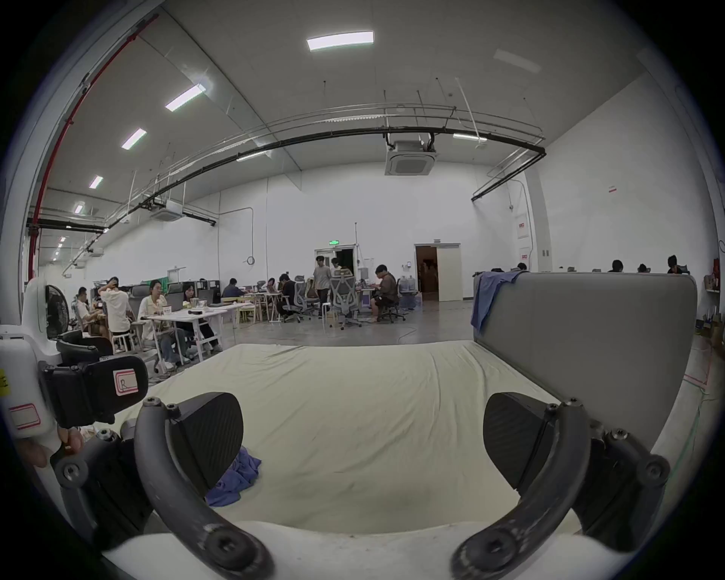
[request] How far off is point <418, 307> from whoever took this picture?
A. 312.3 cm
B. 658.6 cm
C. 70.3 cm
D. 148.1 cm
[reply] B
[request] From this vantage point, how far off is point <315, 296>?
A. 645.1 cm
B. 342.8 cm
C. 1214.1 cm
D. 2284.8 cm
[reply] A
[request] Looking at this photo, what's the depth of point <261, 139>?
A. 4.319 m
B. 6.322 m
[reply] A
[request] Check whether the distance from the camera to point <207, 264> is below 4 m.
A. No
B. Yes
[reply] A
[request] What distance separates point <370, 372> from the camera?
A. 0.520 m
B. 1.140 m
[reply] B
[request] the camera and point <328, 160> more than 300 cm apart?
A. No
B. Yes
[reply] B
